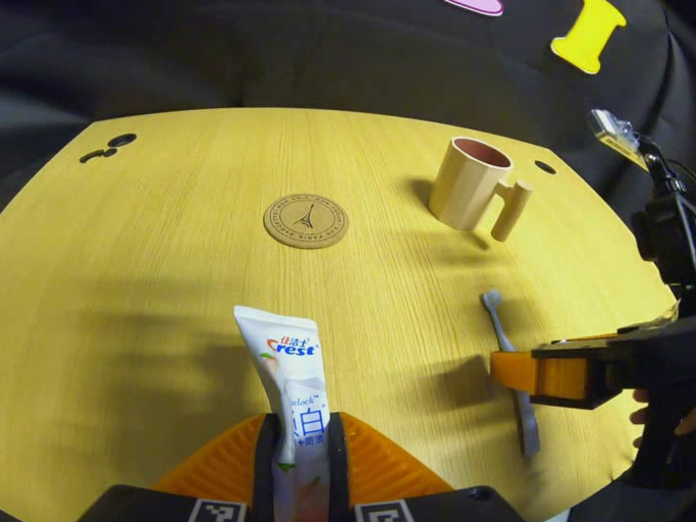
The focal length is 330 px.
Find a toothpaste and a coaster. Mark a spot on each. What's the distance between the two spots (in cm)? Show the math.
Toothpaste: at (295, 411), depth ≈ 12.1 cm
Coaster: at (307, 221), depth ≈ 33.9 cm
Offset across the image ≈ 12.7 cm
Depth offset = 33.9 − 12.1 = 21.8 cm
Straight-line distance = √(offset across the image² + depth offset²) = √(12.7² + 21.8²) = 25.2 cm
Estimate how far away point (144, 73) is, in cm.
40.3
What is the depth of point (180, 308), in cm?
25.8
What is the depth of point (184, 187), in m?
0.364
